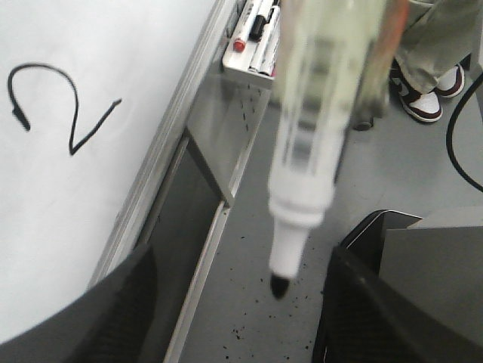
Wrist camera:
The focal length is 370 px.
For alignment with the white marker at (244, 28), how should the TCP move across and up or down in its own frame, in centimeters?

0.9 centimeters right, 6.9 centimeters up

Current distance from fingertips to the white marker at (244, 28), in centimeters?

43.8 centimeters

